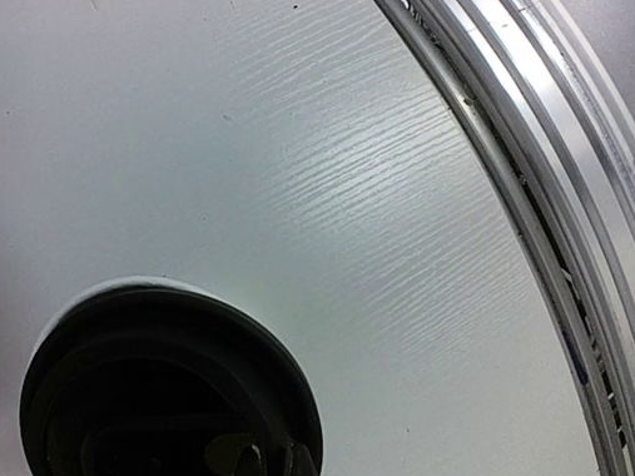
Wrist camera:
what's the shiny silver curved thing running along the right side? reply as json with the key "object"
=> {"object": "metal rail or edging"}
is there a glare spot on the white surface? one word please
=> yes
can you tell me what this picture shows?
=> a round black object with a white rim, like a lidded cup, sits on a white wood-grain surface with curved silver metal edging along the right.
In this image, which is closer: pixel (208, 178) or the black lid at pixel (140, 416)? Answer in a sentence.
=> When pixel (208, 178) and the black lid at pixel (140, 416) are compared by distance to the camera, the closer is the black lid at pixel (140, 416).
